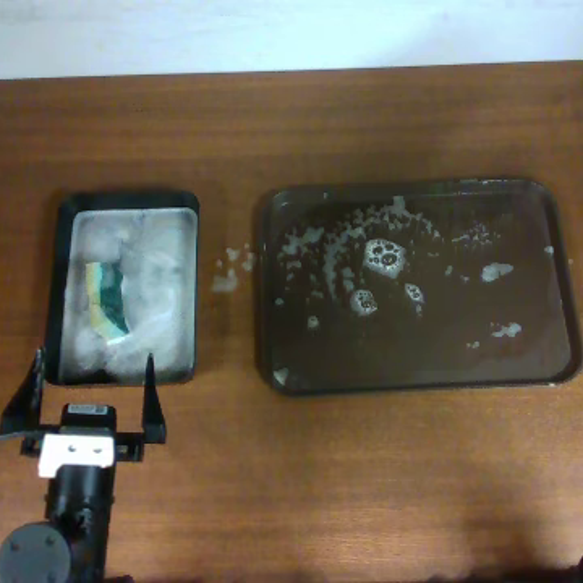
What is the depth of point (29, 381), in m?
0.675
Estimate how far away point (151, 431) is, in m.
0.688
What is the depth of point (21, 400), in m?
0.662
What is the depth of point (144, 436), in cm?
68.8
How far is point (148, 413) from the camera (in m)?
0.677
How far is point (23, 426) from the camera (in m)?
0.650
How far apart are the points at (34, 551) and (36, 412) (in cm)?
16.8
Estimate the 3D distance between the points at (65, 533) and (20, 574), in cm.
4.3
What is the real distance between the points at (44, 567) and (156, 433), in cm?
15.9
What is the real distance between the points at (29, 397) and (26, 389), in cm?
0.9
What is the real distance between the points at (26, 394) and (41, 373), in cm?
3.8
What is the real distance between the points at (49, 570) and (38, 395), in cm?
19.0
